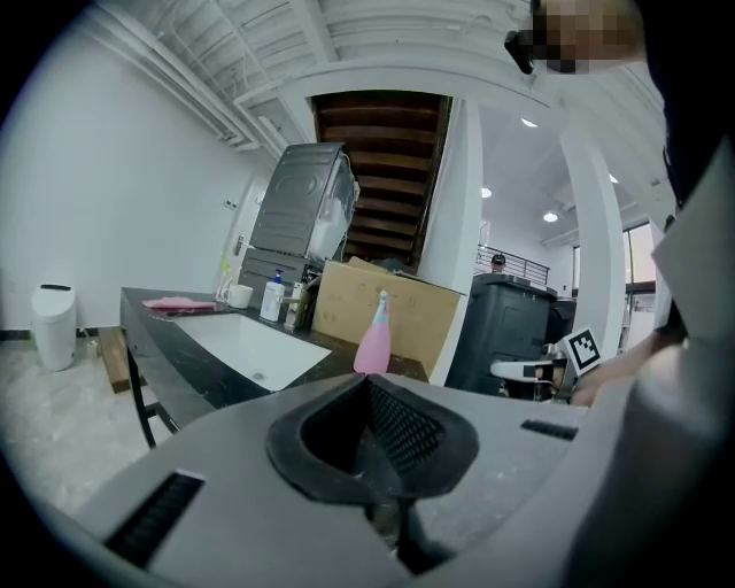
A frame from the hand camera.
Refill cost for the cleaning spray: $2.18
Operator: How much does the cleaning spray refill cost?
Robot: $2.18
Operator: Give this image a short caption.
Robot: Gripper view of a sink counter
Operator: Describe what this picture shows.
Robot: A fisheye view over a gripper shows a dark counter with a white sink, a pink spray bottle and a cardboard box, with stacked grey appliances, wooden stairs and a toilet-like white fixture in the white-walled room behind.
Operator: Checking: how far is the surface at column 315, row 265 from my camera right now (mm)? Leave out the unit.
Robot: 1043
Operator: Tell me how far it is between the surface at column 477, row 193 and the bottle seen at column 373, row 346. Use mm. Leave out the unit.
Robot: 972
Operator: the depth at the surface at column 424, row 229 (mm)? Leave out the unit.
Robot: 2179
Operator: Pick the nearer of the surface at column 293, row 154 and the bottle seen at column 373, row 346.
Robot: bottle seen at column 373, row 346
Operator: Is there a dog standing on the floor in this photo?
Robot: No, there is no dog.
